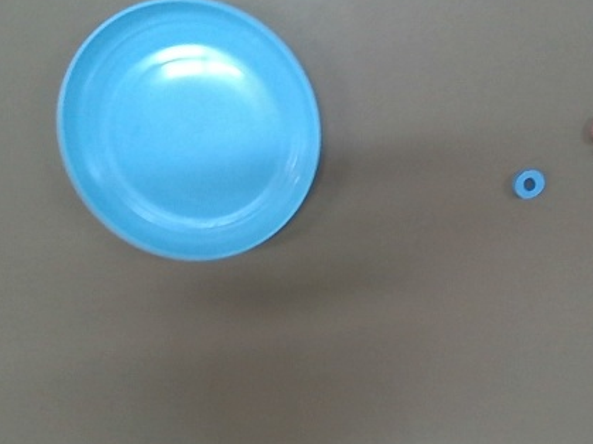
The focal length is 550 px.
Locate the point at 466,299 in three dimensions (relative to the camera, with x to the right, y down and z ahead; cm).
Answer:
(15.5, 7.1, 49.3)

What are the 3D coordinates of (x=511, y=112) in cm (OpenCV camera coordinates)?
(17.6, -8.9, 45.0)

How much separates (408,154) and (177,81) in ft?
0.63

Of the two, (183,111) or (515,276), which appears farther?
(515,276)

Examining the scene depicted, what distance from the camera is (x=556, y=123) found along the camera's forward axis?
17.86 inches

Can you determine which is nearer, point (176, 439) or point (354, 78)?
point (354, 78)

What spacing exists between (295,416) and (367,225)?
0.661 ft

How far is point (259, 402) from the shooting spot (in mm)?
516

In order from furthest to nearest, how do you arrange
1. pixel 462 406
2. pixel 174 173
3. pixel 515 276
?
pixel 462 406 > pixel 515 276 > pixel 174 173

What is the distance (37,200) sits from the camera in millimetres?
461

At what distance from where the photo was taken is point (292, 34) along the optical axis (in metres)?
0.43

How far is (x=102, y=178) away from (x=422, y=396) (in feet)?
1.15

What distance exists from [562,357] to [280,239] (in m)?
0.29

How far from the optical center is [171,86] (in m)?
0.43

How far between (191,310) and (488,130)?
0.978ft

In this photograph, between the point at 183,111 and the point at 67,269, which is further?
the point at 67,269

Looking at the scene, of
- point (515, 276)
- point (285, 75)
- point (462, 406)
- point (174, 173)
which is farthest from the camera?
point (462, 406)

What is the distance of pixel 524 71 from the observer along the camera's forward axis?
1.450 ft

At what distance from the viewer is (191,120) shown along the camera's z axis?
440 mm

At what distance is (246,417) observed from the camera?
520 mm

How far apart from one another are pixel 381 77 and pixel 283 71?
0.260 feet

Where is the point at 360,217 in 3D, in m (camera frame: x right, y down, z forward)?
(0.055, -0.004, 0.471)

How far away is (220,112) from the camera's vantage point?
0.44m
